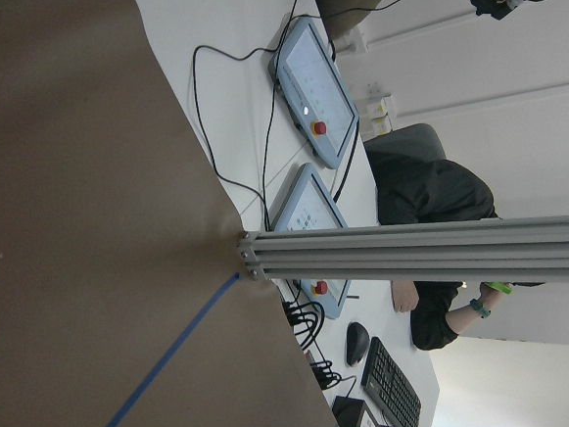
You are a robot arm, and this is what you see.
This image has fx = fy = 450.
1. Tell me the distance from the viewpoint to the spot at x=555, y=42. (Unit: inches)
78.7 inches
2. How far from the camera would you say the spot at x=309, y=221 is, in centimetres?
93.3 centimetres
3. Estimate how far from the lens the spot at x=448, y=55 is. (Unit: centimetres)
222.3 centimetres
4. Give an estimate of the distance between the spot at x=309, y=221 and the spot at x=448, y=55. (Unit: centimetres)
168.6 centimetres
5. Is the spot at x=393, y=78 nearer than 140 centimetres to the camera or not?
no
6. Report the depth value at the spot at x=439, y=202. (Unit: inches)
53.3 inches
